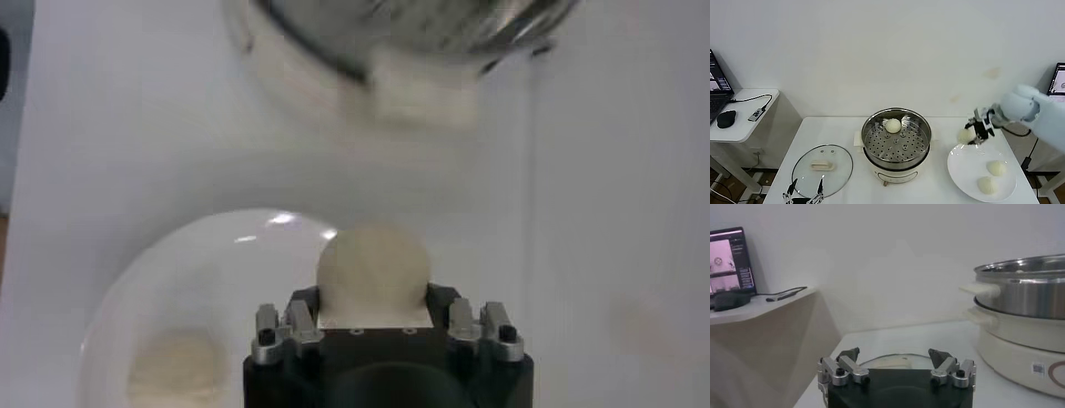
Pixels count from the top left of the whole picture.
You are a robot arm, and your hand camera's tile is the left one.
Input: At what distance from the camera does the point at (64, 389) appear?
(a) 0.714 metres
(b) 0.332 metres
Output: b
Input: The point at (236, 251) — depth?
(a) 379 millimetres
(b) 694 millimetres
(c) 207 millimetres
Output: a
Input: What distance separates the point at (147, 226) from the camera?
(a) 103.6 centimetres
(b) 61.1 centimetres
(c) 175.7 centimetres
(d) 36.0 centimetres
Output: d
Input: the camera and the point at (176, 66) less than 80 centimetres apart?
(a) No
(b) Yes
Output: b
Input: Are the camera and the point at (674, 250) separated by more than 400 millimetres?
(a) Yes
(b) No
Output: a
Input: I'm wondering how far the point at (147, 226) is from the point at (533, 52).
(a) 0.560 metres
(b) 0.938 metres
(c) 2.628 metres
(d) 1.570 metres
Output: a
